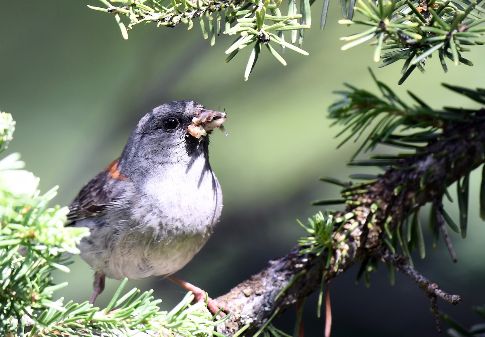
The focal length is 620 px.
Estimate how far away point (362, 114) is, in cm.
19.3
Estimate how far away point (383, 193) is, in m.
0.218
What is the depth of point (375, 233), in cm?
22.2
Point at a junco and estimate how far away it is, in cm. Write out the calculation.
Position in the image: (152, 199)
Edge pixels: (92, 301), (199, 104)
Apparent size = √((199 - 92)² + (301 - 104)²) = 224 px
Real size ≈ 9.5 cm
Depth = focal length · real size / apparent size = 620 · 9.5 / 224 = 26.3 cm
